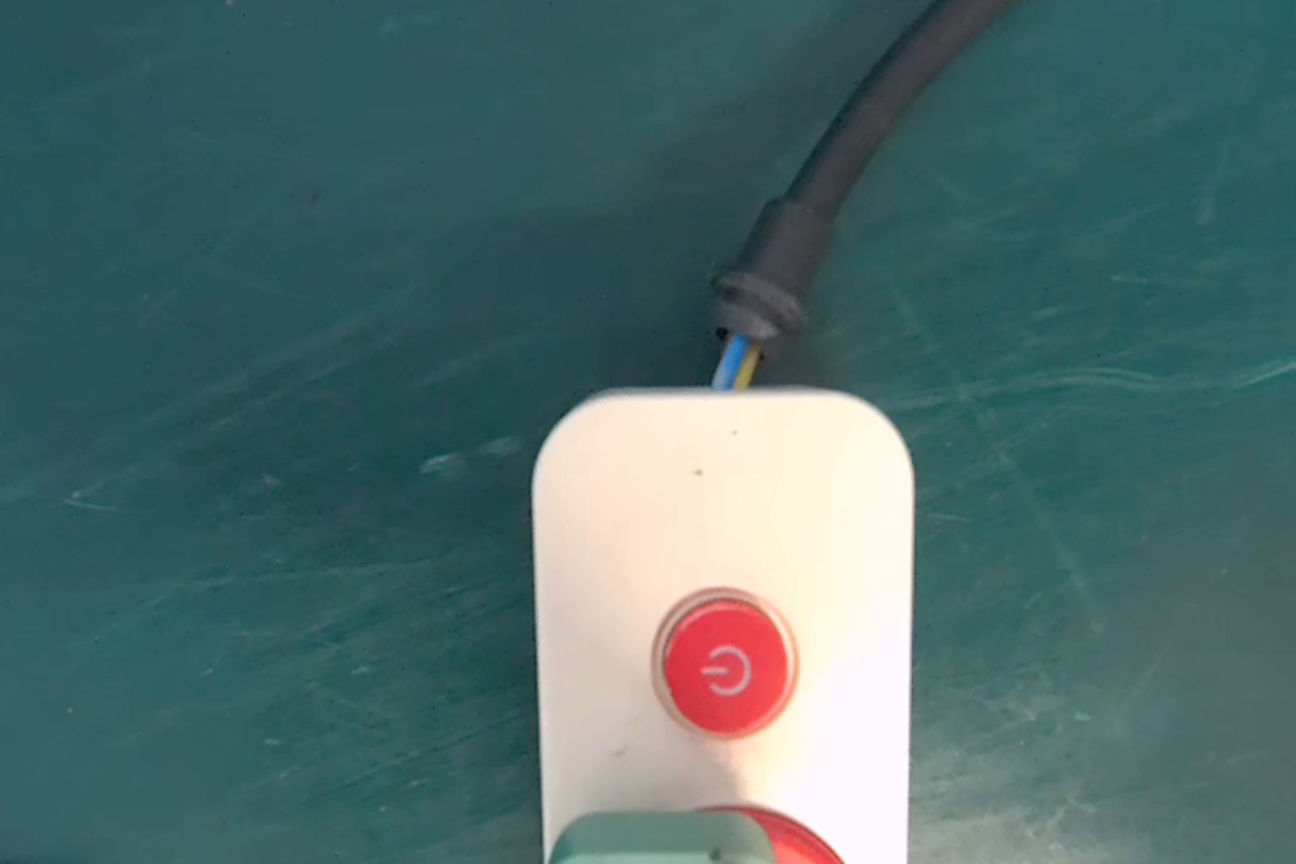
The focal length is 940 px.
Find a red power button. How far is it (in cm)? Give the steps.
Position in the image: (727, 667)
Edge pixels: (726, 594), (726, 737)
Size in the image = 737 − 594 = 143 px
Actual size ≈ 1.6 cm
Depth = focal length × actual size / size in the image = 940 × 1.6 / 143 = 10.5 cm
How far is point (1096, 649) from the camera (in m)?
0.144
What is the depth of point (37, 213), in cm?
13.4
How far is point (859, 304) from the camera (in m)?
0.137
